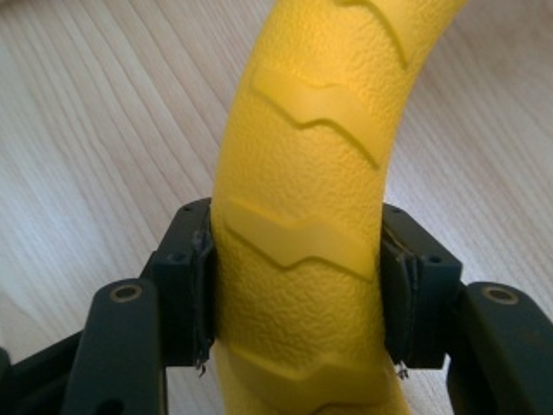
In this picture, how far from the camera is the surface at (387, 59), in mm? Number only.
74
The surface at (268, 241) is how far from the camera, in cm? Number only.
7.6
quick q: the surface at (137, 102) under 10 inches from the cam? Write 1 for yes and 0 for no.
1
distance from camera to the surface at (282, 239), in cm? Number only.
7.5
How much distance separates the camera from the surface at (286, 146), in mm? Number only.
74
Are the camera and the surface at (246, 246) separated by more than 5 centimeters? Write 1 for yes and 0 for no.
1
